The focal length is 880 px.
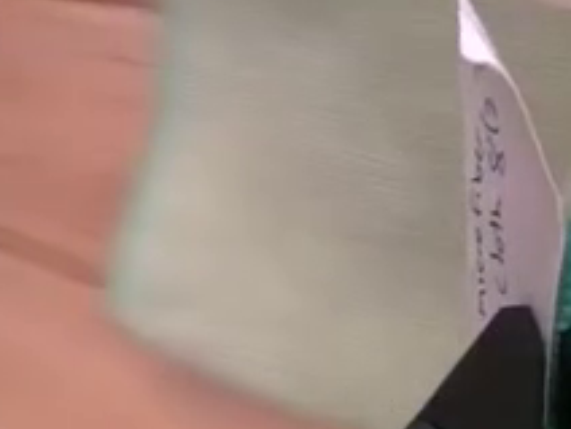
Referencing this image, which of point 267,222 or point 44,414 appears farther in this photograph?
point 44,414

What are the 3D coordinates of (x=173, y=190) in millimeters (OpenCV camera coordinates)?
(-35, -8, 301)

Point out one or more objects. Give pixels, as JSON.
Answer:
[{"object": "white care label", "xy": [510, 114]}]

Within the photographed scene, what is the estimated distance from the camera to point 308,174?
0.864ft

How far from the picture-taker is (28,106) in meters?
0.345

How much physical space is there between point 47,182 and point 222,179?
0.087m

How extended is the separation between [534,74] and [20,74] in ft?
0.692

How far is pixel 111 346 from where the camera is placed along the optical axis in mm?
331

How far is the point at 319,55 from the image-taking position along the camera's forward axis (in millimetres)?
256

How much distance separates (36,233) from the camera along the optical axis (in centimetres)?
35.2

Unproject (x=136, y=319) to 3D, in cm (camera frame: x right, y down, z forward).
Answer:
(-5.0, 3.6, 32.1)

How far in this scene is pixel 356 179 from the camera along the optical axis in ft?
0.827

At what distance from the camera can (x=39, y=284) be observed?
1.162 feet

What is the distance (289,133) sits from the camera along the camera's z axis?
0.874 feet

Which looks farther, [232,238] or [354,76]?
[232,238]

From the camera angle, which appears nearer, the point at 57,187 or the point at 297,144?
the point at 297,144

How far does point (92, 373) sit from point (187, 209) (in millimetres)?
82
